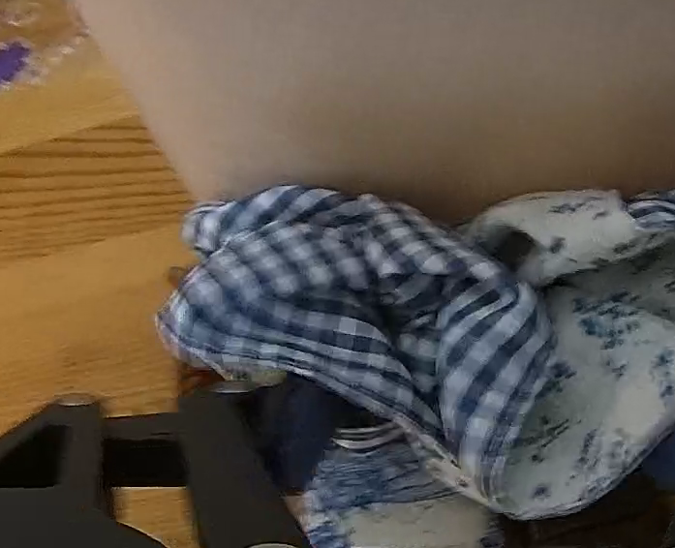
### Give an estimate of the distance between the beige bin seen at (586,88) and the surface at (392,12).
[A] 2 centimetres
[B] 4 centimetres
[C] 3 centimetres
[B] 4 centimetres

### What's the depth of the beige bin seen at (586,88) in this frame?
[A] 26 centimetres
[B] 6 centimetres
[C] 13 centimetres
[C] 13 centimetres

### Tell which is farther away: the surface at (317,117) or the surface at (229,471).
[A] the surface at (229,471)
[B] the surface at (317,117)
[B] the surface at (317,117)

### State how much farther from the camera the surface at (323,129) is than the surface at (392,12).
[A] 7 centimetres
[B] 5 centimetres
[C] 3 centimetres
[C] 3 centimetres

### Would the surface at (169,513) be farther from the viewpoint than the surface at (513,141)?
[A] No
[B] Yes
[B] Yes

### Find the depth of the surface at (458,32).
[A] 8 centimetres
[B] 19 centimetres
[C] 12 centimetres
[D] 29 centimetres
[C] 12 centimetres

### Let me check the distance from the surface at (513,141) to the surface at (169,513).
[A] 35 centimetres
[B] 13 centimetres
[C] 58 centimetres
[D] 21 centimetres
[B] 13 centimetres

